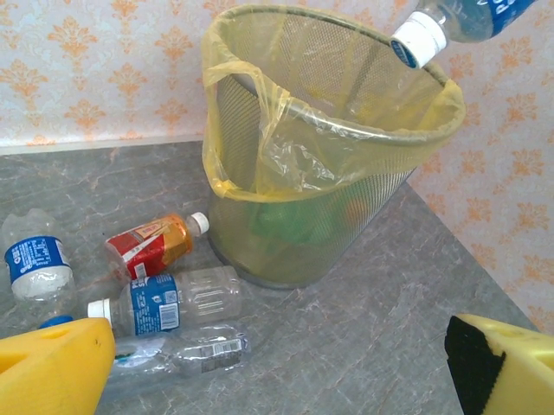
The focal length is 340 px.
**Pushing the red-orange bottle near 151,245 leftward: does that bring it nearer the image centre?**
no

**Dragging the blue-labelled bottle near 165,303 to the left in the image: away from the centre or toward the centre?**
away from the centre

